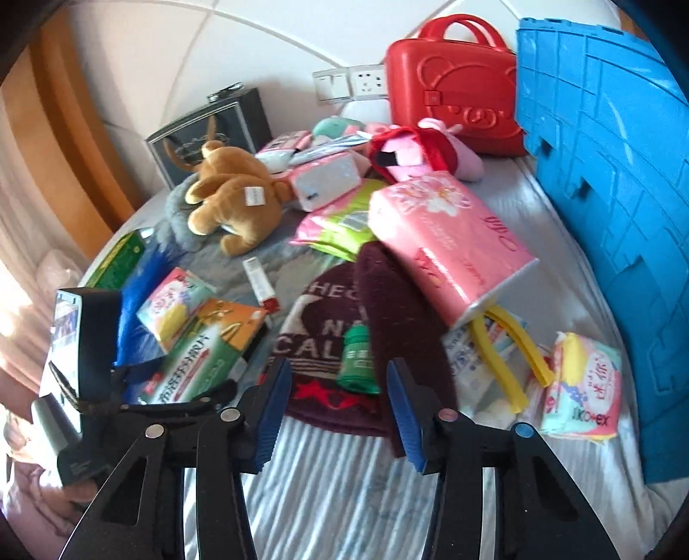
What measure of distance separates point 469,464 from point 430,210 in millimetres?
170

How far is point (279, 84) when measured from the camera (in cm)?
44.3

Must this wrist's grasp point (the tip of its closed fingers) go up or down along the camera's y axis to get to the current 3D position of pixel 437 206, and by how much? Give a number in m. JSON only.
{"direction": "up", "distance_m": 0.103}

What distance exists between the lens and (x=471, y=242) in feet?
0.54

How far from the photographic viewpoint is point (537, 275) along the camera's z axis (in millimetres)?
235

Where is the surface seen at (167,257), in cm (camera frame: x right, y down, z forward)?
(-24.0, -5.2, 31.4)

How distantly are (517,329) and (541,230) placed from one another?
0.19 m

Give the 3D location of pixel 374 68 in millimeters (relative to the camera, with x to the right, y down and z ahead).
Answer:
(73, -475, 403)

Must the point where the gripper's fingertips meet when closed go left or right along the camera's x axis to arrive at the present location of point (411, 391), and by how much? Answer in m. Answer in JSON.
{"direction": "right", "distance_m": 0.025}

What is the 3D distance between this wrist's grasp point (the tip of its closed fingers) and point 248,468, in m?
0.07

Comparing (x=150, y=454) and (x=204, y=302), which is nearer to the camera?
(x=150, y=454)

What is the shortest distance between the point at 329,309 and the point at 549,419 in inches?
8.46

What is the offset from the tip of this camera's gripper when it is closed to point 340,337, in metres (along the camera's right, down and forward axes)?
(0.000, 0.000, 0.093)

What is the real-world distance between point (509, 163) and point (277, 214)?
0.44 meters

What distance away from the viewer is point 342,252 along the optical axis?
0.28 meters

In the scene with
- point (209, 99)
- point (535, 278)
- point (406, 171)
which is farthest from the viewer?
point (209, 99)

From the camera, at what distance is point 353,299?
241 millimetres

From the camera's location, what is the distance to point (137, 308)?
0.26 meters

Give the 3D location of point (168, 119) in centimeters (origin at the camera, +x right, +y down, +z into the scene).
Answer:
(-45.1, -46.4, 47.7)

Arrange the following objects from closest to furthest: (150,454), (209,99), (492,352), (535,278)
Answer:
(150,454) → (492,352) → (535,278) → (209,99)

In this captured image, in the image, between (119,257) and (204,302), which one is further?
(119,257)

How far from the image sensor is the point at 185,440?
65mm

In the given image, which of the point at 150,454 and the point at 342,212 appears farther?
the point at 342,212

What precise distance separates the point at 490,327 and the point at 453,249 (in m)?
0.08

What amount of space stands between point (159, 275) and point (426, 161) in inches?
14.49

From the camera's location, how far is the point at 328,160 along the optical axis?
0.29m

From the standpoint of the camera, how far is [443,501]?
0.04 m
